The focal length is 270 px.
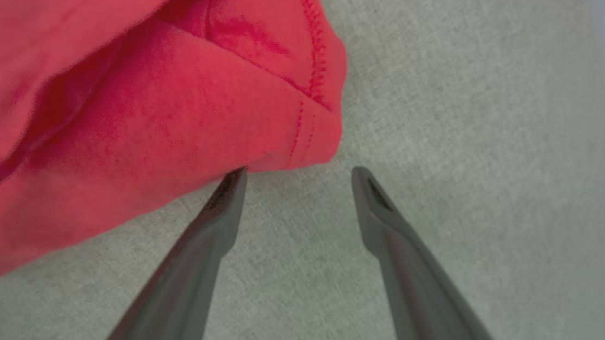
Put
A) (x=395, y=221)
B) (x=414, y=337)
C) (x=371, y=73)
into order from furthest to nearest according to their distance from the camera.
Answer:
(x=371, y=73) → (x=395, y=221) → (x=414, y=337)

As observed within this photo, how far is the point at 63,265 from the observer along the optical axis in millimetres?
113

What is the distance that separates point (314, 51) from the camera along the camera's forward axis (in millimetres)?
95

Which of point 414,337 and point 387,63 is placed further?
point 387,63

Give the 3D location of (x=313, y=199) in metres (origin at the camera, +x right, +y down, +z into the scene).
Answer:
(0.005, 0.013, 0.124)

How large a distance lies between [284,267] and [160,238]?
0.193ft

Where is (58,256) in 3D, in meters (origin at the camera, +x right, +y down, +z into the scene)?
(-0.108, 0.039, 0.111)

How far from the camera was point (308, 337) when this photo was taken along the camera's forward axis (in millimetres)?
145

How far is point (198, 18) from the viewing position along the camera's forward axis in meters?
0.084

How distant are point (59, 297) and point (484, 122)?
0.738 ft

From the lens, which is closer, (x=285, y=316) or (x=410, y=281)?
(x=410, y=281)

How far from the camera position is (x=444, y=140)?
13.1 cm

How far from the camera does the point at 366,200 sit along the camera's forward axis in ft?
0.289

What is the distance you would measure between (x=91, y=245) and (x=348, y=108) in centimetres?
12.9

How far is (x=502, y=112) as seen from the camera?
136mm

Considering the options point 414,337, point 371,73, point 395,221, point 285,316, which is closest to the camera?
point 414,337

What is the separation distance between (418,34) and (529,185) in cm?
11.1

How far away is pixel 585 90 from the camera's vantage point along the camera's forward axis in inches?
5.97

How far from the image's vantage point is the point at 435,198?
0.453 feet

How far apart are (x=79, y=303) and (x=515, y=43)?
0.249 metres

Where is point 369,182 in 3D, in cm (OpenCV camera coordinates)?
(2.4, 0.5, 9.6)

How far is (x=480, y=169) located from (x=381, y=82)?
74 mm

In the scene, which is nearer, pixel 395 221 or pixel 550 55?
pixel 395 221
